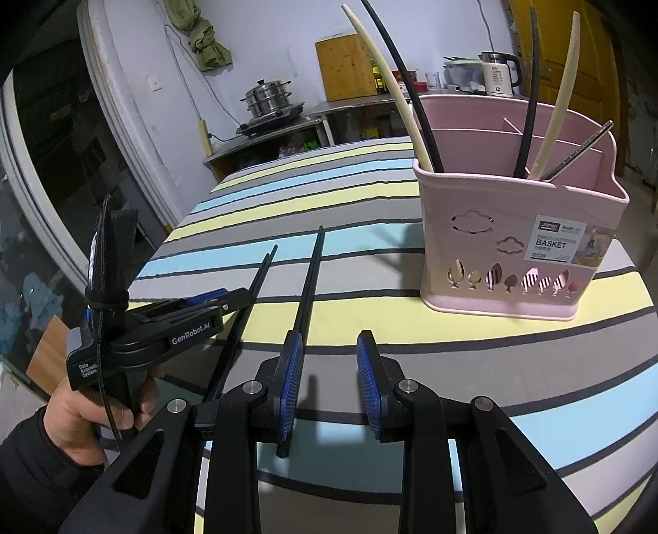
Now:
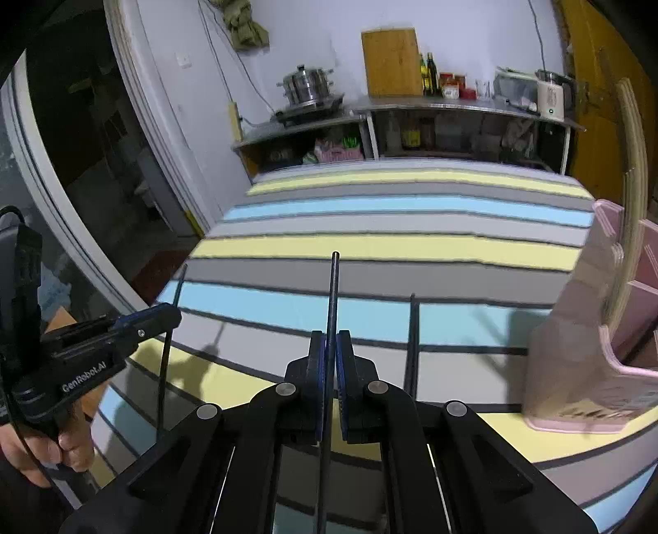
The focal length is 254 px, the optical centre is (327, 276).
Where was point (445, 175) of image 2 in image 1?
[373, 149]
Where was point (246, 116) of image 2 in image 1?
[215, 133]
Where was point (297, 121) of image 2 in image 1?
[261, 132]
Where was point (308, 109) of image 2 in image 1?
[269, 118]
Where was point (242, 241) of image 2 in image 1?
[205, 223]
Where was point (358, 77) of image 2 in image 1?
[316, 85]
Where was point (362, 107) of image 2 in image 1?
[318, 112]
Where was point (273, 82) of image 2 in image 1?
[237, 98]
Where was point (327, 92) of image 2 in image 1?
[287, 101]
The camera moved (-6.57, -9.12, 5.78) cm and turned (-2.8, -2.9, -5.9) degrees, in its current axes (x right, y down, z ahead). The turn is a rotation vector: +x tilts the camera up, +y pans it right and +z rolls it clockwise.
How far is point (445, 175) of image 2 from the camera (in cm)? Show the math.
Same point in image 1: (373, 149)
Lens distortion: too large to triangulate
Depth by eye ≈ 39.6 cm
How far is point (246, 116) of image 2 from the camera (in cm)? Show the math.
Same point in image 1: (215, 133)
Lens distortion: too large to triangulate
Depth by eye ≈ 123.5 cm
